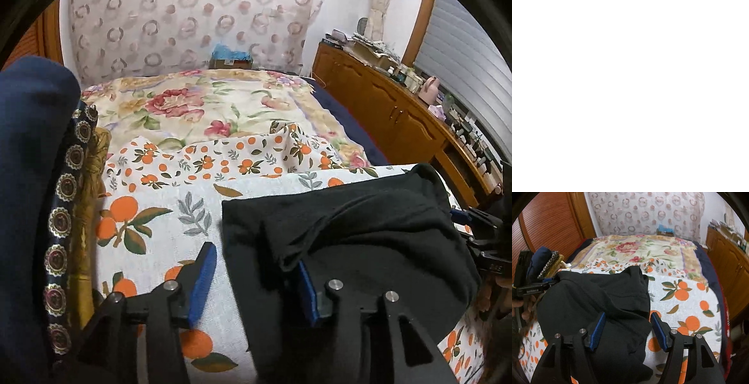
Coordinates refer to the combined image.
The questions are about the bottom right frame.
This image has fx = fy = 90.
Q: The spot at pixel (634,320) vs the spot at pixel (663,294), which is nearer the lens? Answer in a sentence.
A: Comparing how far the spot at pixel (634,320) and the spot at pixel (663,294) are from the camera, the nearer is the spot at pixel (634,320).
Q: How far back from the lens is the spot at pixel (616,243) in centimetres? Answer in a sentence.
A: The estimated depth of the spot at pixel (616,243) from the camera is 101 centimetres.
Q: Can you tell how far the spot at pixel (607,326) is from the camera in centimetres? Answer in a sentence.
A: The spot at pixel (607,326) appears at a camera distance of 10 centimetres.
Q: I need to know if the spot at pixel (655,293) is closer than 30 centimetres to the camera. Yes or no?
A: yes
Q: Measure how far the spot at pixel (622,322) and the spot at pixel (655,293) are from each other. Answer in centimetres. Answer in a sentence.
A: The segment joining the spot at pixel (622,322) and the spot at pixel (655,293) has a length of 8 centimetres.
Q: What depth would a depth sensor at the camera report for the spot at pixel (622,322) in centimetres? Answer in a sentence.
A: In camera coordinates, the spot at pixel (622,322) has a depth of 11 centimetres.
